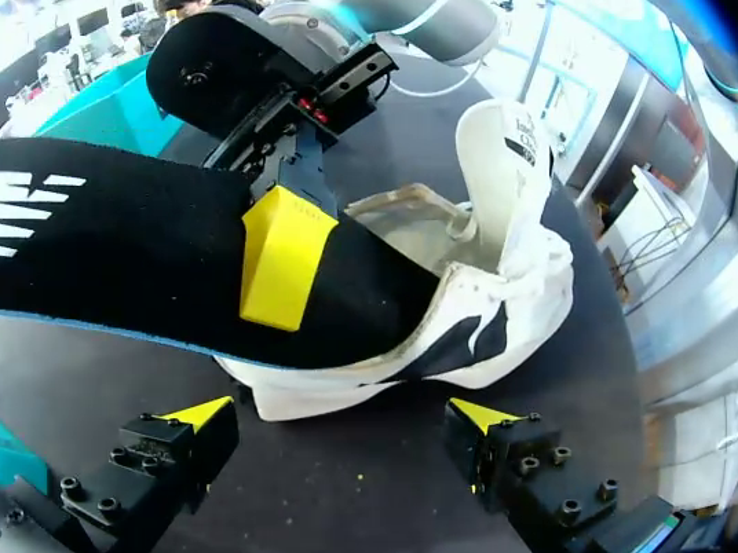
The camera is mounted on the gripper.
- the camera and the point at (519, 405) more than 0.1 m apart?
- Yep.
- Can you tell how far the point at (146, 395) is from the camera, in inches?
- 6.6 in.
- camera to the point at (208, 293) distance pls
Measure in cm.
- 7.1 cm.
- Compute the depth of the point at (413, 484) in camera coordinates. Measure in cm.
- 16.3 cm.
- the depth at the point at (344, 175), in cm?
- 32.4 cm.
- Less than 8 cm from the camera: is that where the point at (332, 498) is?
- Nope.
